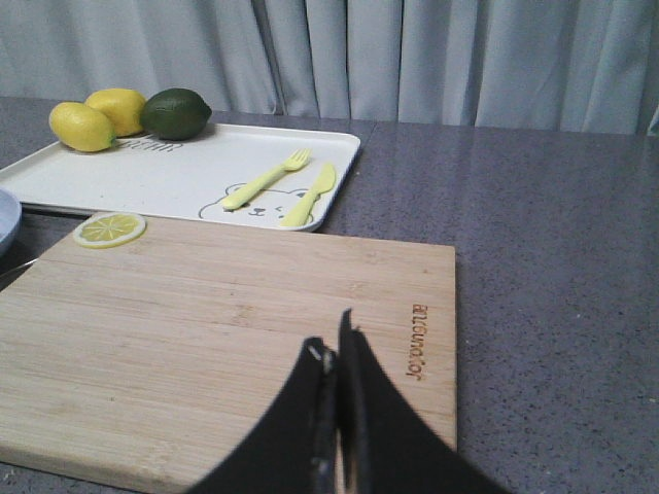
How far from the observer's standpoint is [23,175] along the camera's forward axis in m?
0.585

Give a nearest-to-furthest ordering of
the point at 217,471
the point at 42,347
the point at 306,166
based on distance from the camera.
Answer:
the point at 217,471
the point at 42,347
the point at 306,166

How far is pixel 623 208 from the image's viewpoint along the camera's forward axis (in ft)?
1.680

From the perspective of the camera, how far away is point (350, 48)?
2.359 ft

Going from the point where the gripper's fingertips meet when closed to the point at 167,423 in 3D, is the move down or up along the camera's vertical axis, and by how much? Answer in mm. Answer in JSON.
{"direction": "down", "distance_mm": 69}

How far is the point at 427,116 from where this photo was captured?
0.748 metres

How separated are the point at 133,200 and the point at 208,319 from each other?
0.787 feet

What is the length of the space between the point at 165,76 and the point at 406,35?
38.1 cm

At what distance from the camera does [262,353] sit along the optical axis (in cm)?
31.6

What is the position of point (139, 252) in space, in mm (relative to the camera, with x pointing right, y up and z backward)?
(-154, -14, -419)

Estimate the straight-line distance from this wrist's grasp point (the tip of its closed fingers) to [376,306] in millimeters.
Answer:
240

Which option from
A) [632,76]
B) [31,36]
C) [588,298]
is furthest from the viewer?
[31,36]

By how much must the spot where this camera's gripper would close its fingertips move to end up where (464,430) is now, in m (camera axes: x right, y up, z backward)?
(0.074, -0.077, -0.167)

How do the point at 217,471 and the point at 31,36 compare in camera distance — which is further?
the point at 31,36

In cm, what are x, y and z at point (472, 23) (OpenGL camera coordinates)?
(19.1, 27.7, -66.8)

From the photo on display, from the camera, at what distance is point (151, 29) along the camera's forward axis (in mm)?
769

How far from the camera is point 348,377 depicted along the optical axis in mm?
92

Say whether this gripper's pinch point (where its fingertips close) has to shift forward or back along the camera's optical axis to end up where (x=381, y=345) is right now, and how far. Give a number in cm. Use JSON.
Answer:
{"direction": "forward", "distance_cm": 20.3}

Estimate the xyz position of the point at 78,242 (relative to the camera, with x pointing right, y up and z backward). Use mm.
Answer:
(-207, -6, -428)

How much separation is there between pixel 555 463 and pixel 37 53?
0.915 metres

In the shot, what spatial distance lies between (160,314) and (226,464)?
0.300 meters

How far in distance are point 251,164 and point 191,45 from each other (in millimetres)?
276

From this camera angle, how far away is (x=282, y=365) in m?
0.307

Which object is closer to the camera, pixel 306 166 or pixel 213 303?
pixel 213 303

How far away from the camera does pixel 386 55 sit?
2.330ft

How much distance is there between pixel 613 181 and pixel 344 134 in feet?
1.044

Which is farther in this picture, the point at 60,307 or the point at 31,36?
the point at 31,36
